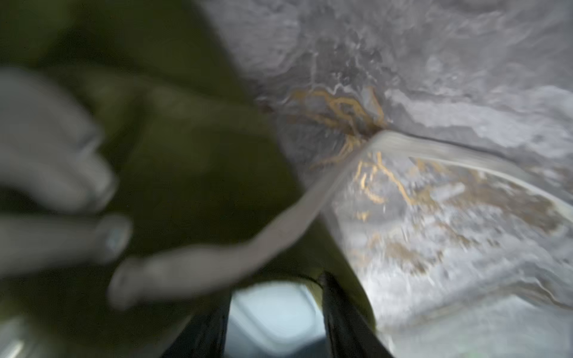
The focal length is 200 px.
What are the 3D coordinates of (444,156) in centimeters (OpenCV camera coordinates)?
(8.2, -0.9, 9.9)

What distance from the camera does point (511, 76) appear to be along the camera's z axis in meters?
0.087

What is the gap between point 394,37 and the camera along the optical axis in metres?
0.085

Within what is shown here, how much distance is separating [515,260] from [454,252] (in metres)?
0.034

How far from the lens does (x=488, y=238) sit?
111 mm

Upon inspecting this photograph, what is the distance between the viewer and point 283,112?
97mm

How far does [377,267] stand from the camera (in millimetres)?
122

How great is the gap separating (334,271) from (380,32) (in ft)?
0.332

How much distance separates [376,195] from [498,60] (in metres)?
0.072

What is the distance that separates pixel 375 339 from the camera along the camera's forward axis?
60 millimetres

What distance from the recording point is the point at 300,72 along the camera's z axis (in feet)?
0.298

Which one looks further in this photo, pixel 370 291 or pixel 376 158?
pixel 370 291

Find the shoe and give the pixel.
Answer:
(186, 155)

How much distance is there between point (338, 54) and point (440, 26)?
0.042 meters

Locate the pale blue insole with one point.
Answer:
(270,313)

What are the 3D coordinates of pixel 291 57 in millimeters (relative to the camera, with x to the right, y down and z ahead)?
(6, -49, 89)

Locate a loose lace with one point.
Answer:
[254,254]

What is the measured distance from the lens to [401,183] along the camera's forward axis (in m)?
0.104

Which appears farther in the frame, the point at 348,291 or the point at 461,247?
the point at 461,247
